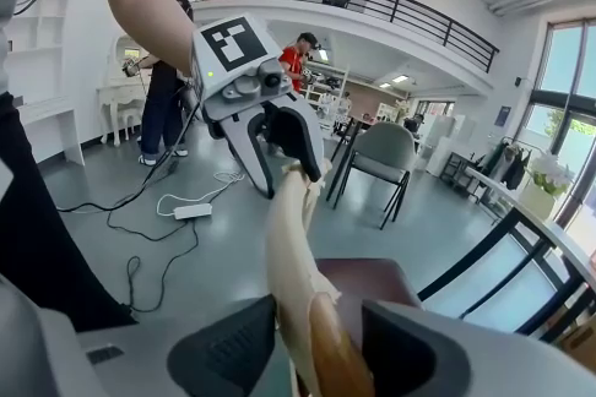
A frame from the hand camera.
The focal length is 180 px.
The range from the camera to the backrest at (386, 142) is 1165 mm.
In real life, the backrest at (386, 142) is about 390 mm long.
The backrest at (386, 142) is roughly 267 mm across.
